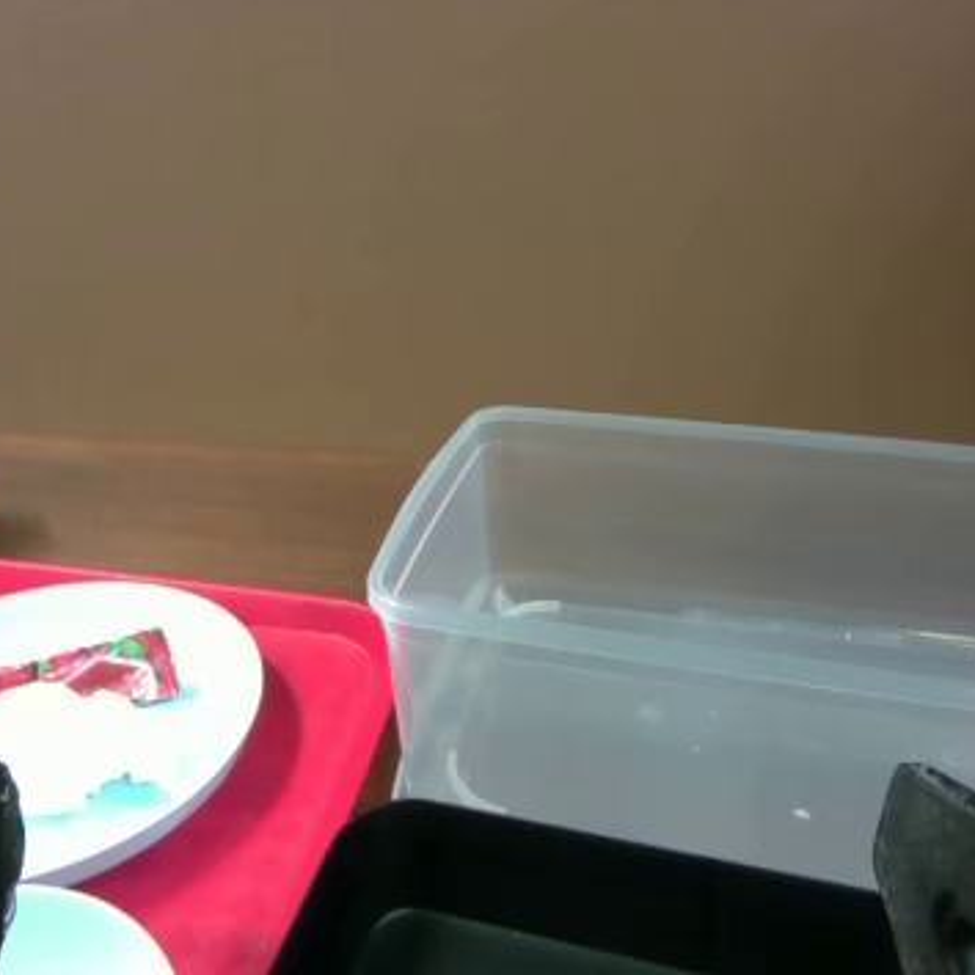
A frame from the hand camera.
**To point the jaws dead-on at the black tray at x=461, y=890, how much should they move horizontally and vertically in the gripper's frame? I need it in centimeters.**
Right: 0.3 centimetres, then down: 17.2 centimetres

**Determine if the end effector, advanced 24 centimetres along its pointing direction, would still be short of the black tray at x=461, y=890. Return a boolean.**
False

